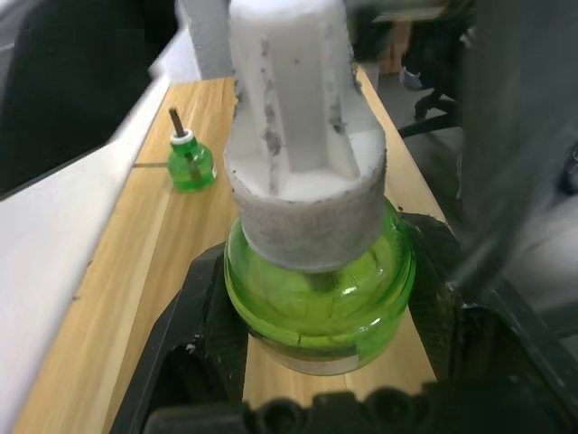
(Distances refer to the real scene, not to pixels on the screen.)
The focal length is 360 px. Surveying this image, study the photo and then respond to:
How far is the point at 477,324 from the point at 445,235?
2.0 cm

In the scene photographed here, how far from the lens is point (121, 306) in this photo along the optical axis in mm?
276

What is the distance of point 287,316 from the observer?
0.068 meters

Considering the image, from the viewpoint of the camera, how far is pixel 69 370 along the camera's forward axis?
240 millimetres

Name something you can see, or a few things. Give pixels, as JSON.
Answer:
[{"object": "capped green bottle", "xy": [319, 297]}]

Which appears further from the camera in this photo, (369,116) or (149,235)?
(149,235)

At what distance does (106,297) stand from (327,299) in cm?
27.0

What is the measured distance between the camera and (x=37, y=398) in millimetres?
227

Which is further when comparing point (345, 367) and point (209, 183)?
point (209, 183)

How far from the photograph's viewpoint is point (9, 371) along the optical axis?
23.7 cm

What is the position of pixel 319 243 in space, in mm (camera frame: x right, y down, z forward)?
(5, 4, 58)

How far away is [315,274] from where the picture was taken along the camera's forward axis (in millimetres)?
65

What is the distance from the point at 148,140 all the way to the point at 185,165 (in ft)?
0.489

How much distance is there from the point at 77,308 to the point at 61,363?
45 millimetres

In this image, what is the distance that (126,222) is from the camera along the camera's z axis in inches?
13.60

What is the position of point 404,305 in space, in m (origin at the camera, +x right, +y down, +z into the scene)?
(0.023, 0.018, 0.073)

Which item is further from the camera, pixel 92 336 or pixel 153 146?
pixel 153 146

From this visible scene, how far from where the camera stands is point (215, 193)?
37.0cm
